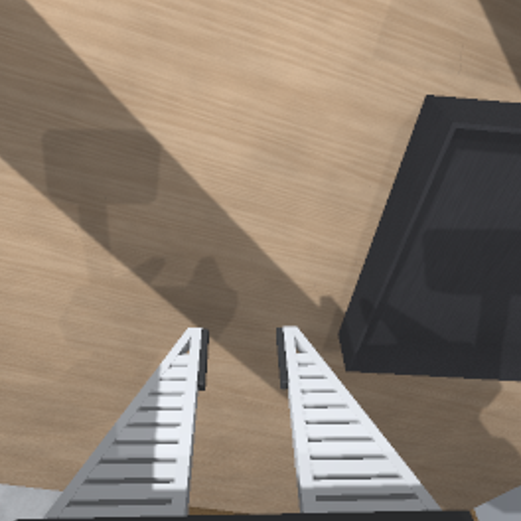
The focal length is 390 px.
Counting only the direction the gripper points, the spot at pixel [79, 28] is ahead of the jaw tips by 115 millimeters.
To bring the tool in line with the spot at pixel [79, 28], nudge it left.
